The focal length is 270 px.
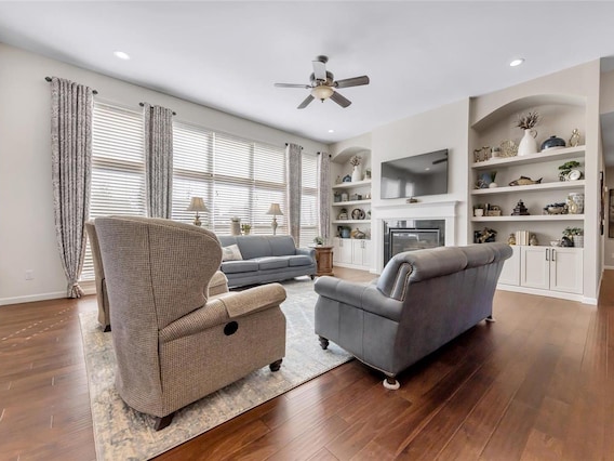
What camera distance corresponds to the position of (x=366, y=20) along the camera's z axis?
2.89 m

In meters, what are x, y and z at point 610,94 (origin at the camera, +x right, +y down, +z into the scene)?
(4.38, -1.95, 3.69)

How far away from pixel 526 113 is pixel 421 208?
2.30 metres

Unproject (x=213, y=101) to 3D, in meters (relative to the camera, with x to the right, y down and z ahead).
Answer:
(-1.67, -2.34, 5.01)

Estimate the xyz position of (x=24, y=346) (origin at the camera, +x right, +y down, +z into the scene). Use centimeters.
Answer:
(-237, 98, 242)

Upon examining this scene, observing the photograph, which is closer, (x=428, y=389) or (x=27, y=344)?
(x=428, y=389)

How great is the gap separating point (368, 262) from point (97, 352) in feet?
17.6

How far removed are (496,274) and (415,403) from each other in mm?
1881

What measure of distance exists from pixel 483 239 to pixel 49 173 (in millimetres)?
6840

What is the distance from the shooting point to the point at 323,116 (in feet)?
18.2

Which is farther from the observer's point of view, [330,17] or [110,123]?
[110,123]

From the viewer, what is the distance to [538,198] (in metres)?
4.37

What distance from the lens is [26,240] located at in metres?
3.83

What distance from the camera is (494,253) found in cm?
237

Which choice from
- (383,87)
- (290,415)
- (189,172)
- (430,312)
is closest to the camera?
(290,415)

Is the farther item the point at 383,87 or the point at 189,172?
the point at 189,172

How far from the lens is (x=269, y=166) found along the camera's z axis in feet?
20.7

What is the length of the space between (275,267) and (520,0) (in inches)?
176

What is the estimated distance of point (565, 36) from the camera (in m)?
3.01

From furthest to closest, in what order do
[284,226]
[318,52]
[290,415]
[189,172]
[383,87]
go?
[284,226], [189,172], [383,87], [318,52], [290,415]

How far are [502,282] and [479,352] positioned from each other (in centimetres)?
289

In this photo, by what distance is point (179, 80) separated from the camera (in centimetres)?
433

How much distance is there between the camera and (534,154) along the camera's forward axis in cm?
404
